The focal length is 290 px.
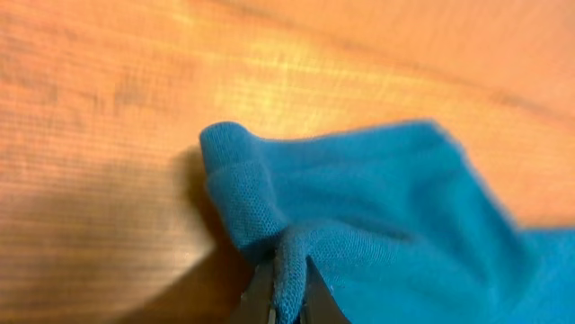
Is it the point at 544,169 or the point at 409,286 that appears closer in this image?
the point at 409,286

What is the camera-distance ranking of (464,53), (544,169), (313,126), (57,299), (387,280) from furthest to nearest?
(544,169) → (464,53) → (313,126) → (387,280) → (57,299)

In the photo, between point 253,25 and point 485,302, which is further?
point 253,25

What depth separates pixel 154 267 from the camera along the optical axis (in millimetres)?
115

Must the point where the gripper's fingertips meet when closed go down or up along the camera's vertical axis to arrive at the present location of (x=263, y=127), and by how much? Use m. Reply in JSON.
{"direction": "up", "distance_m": 0.053}

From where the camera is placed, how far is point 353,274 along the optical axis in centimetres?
12.6

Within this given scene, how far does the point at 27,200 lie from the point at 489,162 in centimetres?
27.7

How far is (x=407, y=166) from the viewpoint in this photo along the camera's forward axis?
0.159 metres

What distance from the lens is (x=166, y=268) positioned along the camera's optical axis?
4.60 inches

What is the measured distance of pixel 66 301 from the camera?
4.00 inches

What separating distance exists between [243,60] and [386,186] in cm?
10.8

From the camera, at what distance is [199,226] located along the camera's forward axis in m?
0.127

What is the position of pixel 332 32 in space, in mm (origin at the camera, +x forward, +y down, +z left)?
(201, -90, -31)

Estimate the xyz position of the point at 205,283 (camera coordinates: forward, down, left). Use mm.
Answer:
(120, 50, 34)

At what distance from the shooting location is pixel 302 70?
0.186 m

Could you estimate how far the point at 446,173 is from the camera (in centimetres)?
16.4

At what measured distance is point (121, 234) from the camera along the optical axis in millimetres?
116

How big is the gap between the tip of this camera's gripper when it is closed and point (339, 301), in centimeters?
4.5

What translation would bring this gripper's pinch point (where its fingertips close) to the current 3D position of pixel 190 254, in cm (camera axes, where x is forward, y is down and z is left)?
(2.7, 0.5, 4.0)

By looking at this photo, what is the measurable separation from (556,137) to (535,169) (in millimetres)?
66

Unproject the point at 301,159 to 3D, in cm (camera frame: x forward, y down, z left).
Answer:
(15.0, -0.2, -0.7)

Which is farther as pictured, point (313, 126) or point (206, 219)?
point (313, 126)

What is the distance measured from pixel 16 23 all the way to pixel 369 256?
189 millimetres

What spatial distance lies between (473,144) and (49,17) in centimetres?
27.6

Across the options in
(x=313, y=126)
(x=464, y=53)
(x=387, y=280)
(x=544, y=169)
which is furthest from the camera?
(x=544, y=169)

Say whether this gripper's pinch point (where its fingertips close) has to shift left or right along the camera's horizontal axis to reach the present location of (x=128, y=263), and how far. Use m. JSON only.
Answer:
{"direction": "left", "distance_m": 0.061}

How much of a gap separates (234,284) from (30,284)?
0.071m
